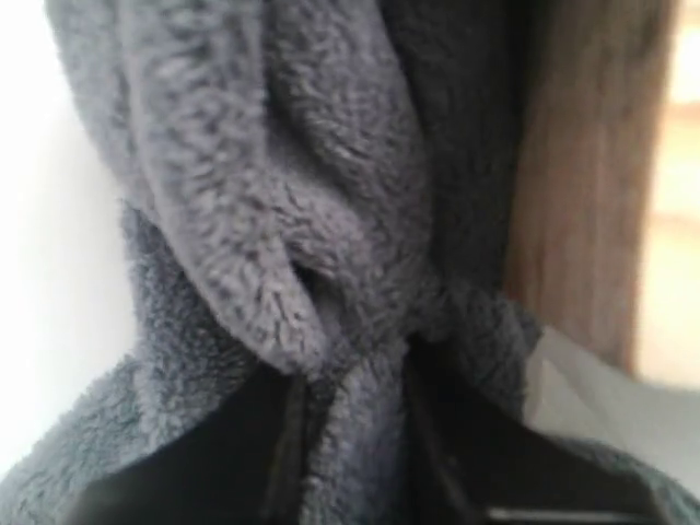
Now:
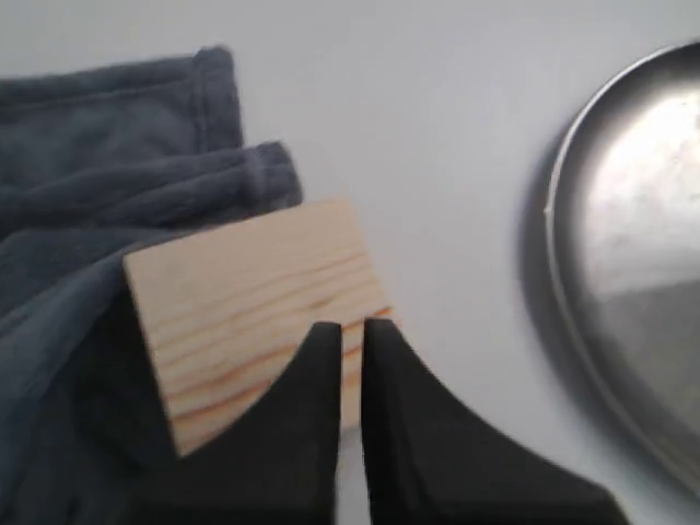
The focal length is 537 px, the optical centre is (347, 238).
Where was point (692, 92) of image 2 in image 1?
out of view
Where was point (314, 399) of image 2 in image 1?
on the gripper
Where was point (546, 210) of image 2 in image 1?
out of view
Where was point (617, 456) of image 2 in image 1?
out of view
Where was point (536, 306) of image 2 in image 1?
out of view
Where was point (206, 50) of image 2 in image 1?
out of view
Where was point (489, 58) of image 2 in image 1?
out of view
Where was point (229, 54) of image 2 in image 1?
out of view
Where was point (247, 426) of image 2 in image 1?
on the gripper
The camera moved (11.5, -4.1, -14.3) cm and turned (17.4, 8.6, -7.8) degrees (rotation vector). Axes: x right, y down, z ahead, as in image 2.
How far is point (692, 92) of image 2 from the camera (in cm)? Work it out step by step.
In image 1: out of view, so can't triangulate
Estimated depth ≈ 29.5 cm
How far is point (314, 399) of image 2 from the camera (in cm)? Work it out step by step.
In image 1: it moves with the camera, so can't triangulate
Estimated depth ≈ 8.1 cm
